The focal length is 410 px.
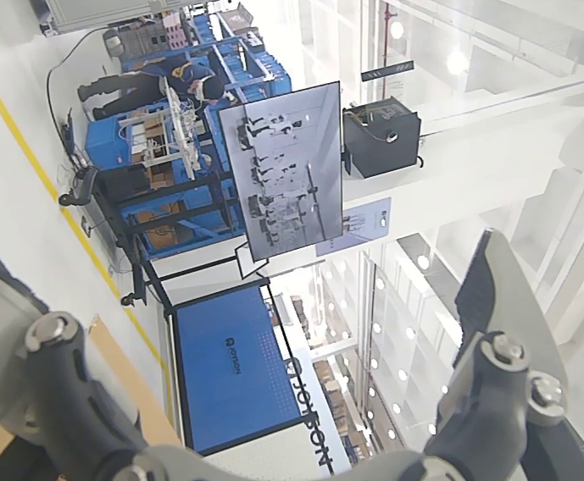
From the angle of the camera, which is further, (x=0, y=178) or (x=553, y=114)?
(x=553, y=114)

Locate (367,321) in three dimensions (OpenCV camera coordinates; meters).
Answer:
(1.852, 1.986, 10.128)

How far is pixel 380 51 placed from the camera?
32.179ft

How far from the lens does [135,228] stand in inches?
116.48

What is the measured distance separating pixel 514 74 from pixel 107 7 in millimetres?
6728

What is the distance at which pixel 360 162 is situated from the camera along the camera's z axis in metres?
3.846

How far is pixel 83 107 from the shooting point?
318.4cm

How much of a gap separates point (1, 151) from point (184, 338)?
2447 mm

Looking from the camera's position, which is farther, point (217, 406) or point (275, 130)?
point (217, 406)

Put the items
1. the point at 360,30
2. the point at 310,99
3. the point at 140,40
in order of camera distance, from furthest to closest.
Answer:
1. the point at 360,30
2. the point at 140,40
3. the point at 310,99

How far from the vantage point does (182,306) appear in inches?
159.39

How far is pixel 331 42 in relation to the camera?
9.699 metres

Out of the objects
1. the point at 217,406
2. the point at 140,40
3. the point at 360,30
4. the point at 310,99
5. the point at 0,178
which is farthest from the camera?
the point at 360,30

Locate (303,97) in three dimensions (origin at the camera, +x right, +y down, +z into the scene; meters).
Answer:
(0.073, -0.875, 2.440)

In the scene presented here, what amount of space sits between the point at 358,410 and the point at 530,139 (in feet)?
27.049

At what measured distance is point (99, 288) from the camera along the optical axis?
2.547 m

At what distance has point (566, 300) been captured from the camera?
20.035ft

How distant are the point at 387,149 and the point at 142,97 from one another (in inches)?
87.79

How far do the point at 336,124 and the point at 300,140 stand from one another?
10.26 inches

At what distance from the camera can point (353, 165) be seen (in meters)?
3.963

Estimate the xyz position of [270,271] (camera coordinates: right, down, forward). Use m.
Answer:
(-0.204, 0.294, 3.905)

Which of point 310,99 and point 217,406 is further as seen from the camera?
point 217,406

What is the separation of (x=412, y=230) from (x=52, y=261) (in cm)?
336.7
